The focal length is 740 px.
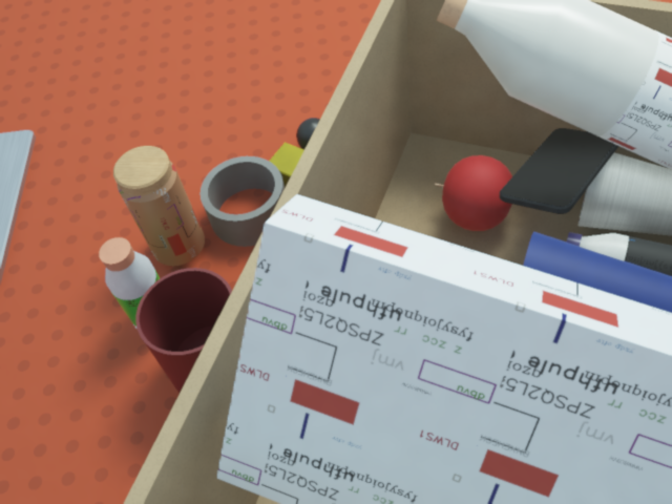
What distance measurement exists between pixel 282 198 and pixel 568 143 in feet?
1.104

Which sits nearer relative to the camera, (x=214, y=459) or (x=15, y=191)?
(x=214, y=459)

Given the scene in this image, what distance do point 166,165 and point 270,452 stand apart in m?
0.358

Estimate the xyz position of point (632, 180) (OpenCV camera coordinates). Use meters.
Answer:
(0.292, -0.071, 0.726)

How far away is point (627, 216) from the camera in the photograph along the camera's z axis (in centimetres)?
73.4

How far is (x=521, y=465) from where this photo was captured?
416 millimetres

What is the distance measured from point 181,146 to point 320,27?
27.3 cm

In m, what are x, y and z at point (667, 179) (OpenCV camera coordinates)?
(0.325, -0.072, 0.724)

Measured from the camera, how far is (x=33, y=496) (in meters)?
0.691

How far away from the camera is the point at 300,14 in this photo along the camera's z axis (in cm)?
105.9

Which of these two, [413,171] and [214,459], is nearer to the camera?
[214,459]

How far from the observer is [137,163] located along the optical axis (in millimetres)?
731

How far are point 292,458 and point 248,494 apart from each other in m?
0.196

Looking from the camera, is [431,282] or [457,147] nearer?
[431,282]

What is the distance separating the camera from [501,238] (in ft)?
2.613

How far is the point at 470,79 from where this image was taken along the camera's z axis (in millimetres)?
798

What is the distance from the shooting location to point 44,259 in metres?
0.852
